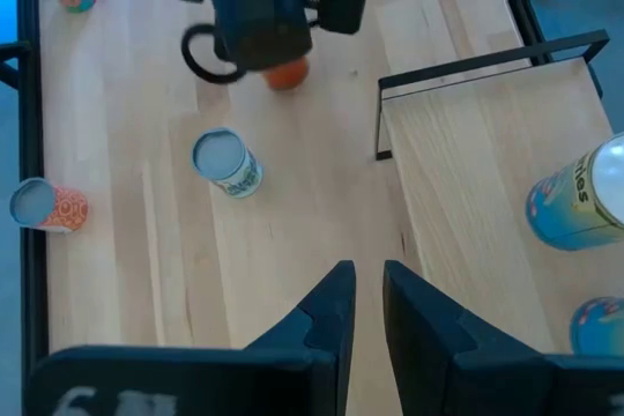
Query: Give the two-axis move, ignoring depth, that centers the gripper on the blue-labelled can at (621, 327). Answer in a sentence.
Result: In its own frame, the gripper should go toward the blue-labelled can at (621, 327) by 7.2in right and 4.1in down.
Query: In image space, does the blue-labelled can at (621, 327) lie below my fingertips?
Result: Yes.
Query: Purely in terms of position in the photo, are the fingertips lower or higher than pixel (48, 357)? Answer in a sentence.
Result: The fingertips are higher in the photo.
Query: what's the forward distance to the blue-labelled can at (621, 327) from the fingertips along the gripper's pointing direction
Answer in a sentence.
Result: The forward distance from the fingertips along the gripper's pointing direction to the blue-labelled can at (621, 327) is 4.4in.
